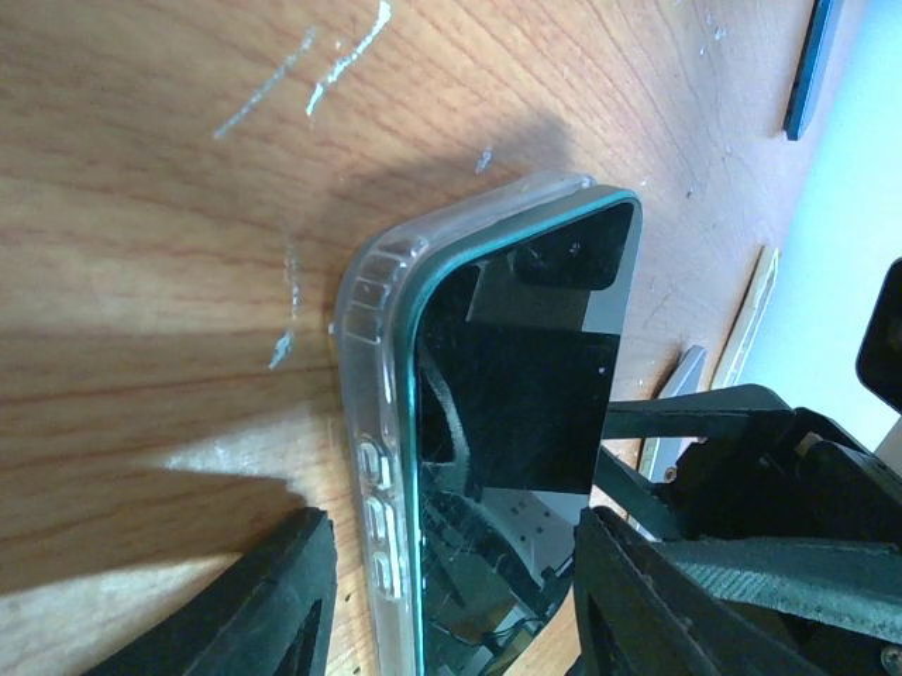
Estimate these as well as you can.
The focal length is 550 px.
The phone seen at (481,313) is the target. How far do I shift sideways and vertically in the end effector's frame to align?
0.4 centimetres right; 3.8 centimetres up
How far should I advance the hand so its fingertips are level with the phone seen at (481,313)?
~1.2 centimetres
